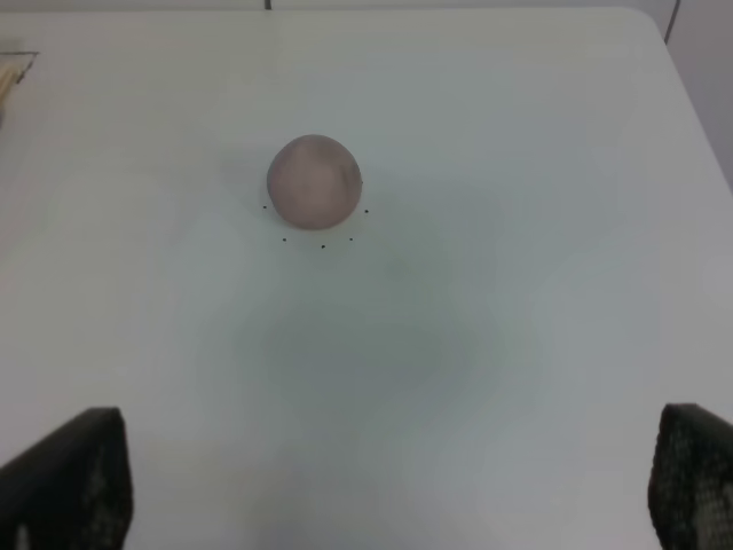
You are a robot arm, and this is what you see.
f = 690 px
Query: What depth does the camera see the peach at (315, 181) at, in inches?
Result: approx. 18.0 in
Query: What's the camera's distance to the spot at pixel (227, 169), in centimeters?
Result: approx. 55.4 cm
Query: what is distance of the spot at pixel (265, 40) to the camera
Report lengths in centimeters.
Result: approx. 67.7 cm
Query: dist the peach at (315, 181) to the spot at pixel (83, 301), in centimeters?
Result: approx. 17.8 cm
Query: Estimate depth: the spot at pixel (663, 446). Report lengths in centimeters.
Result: approx. 11.6 cm
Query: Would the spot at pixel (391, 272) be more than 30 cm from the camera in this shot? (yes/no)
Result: yes
